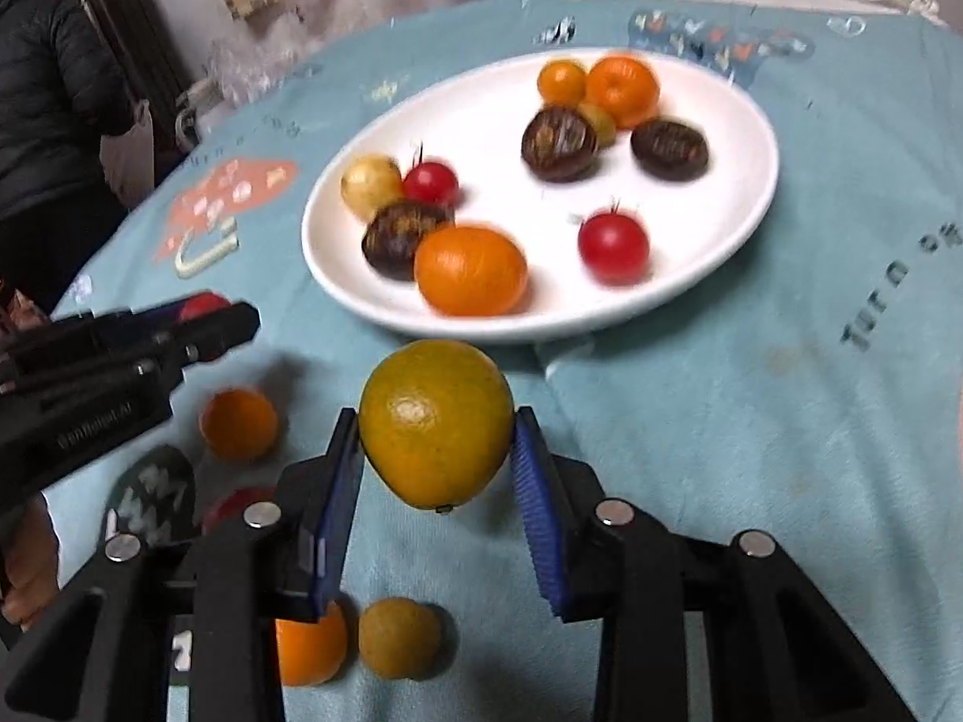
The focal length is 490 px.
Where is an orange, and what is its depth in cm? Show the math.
Pixel: (470, 273)
Edges: (413, 270), (527, 270)
Size in the image = 527 − 413 = 114 px
Actual size ≈ 4.4 cm
Depth = focal length × actual size ÷ size in the image = 490 × 4.4 ÷ 114 = 18.9 cm
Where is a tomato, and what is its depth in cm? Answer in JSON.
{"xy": [611, 237], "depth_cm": 17.9}
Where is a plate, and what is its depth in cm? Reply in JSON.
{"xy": [470, 119], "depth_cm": 33.1}
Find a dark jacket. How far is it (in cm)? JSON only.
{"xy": [62, 73], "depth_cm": 68.4}
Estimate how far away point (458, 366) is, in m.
0.110
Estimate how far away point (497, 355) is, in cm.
19.8
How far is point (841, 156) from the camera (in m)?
0.175
